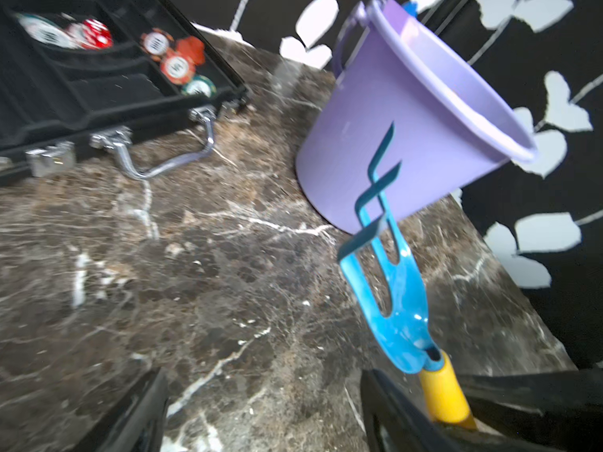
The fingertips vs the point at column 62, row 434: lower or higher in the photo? higher
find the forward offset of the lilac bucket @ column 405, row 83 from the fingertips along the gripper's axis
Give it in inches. around 6.9 in
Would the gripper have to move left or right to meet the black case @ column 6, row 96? left
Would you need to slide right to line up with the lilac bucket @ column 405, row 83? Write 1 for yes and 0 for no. 1
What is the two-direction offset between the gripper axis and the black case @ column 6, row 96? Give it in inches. 8.0 in to the left, 3.2 in up
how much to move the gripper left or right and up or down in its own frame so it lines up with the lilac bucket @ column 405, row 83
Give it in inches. 4.5 in to the right, 3.6 in up
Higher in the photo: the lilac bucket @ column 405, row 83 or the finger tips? the lilac bucket @ column 405, row 83
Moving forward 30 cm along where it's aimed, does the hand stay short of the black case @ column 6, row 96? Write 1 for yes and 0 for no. 0
